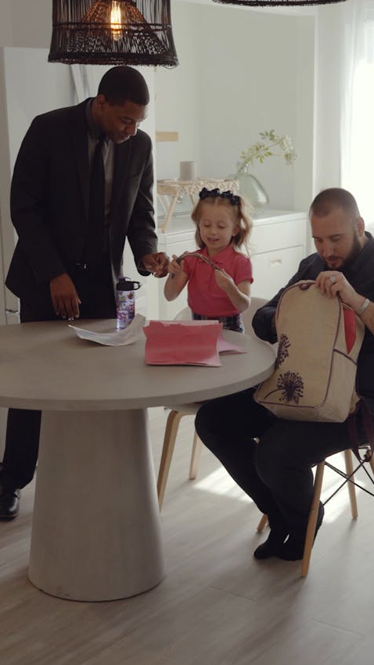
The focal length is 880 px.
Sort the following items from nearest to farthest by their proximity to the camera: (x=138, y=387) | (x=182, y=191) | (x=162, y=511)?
(x=138, y=387) < (x=162, y=511) < (x=182, y=191)

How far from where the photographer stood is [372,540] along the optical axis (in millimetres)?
2797

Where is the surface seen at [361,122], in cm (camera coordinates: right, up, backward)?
(90, 109, -457)

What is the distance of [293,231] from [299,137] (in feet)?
1.73

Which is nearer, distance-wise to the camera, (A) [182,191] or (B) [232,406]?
(B) [232,406]

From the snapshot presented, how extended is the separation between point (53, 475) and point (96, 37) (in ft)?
3.78

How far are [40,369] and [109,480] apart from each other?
371 mm

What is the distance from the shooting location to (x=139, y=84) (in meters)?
2.68

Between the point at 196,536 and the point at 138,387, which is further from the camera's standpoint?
the point at 196,536

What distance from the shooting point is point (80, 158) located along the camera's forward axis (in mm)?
2831

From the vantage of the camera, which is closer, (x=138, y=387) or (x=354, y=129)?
(x=138, y=387)

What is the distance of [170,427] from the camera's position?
2910 mm

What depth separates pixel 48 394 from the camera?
79.6 inches

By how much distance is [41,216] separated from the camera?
287 cm

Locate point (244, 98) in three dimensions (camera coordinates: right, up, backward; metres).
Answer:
(0.34, 1.39, -5.24)

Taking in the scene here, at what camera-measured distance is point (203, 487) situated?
3.26 meters

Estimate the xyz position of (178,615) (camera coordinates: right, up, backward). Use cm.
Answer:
(-2, -75, -234)

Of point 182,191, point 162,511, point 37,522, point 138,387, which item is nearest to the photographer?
point 138,387

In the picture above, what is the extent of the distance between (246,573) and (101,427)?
643 mm

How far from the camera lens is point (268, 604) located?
94.0 inches

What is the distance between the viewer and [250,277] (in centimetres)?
298

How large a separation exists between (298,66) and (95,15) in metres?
2.81

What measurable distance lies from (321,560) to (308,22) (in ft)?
10.2
